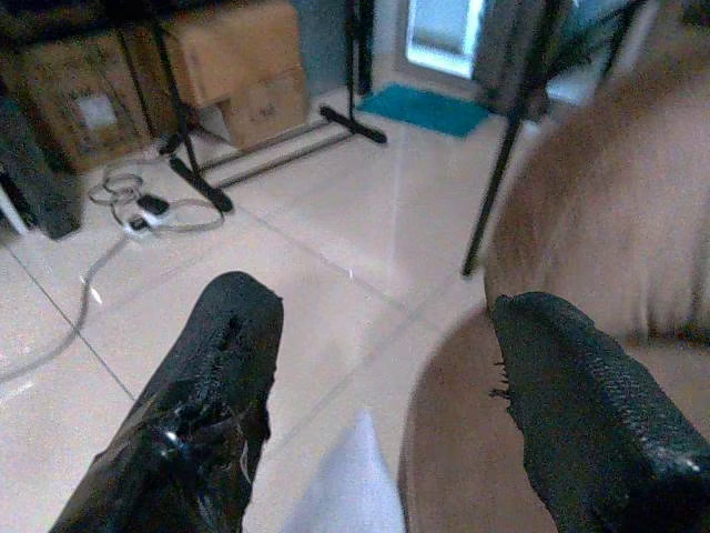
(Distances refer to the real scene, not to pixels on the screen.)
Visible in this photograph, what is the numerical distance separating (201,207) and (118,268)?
291 mm

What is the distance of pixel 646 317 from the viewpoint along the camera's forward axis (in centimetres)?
48.9

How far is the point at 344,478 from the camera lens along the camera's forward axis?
42.1 cm

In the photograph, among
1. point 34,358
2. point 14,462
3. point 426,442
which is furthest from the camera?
point 34,358

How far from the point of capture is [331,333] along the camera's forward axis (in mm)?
974

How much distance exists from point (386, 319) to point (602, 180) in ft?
2.096

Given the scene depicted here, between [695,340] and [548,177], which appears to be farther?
[695,340]

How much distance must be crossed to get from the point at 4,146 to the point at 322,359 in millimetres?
899

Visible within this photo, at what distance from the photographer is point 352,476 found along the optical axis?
421 mm

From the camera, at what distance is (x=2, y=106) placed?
100.9 centimetres

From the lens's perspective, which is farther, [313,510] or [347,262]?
[347,262]

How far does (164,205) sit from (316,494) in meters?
1.002

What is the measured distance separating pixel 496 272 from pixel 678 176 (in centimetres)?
18.8

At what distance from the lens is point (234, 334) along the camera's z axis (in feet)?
0.241

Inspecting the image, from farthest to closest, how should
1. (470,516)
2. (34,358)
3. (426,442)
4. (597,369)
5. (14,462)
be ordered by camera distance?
(34,358), (14,462), (426,442), (470,516), (597,369)

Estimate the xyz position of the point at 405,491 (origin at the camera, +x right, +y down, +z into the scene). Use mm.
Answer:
(46, 214, 423)

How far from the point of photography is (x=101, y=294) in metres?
1.066

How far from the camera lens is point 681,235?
1.435 feet

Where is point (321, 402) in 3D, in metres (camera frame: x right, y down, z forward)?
(-0.068, 0.264, 0.857)

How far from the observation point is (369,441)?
450mm

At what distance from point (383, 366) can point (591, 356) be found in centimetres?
86.6

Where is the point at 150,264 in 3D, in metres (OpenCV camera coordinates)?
(-0.525, 0.002, 1.140)
